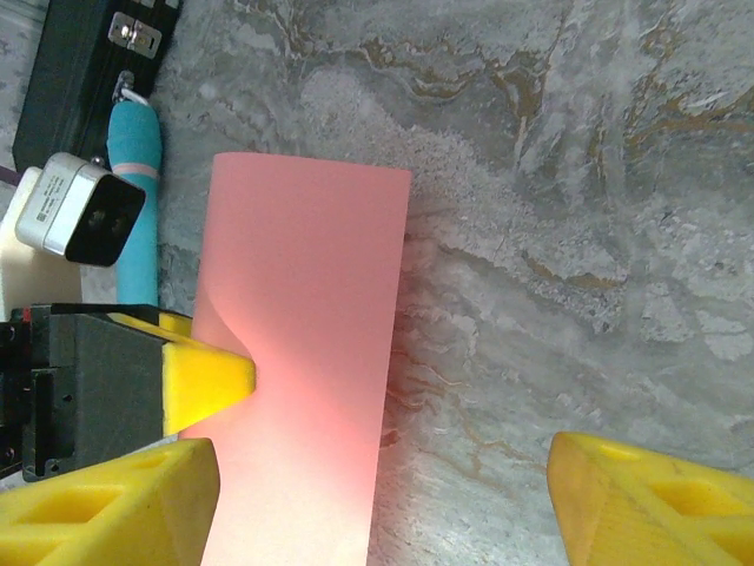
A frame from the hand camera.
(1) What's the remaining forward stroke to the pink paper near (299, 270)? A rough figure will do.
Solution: Roughly 4 inches.
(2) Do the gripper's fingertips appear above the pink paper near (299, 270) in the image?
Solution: No.
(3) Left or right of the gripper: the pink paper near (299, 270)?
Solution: My answer: left.
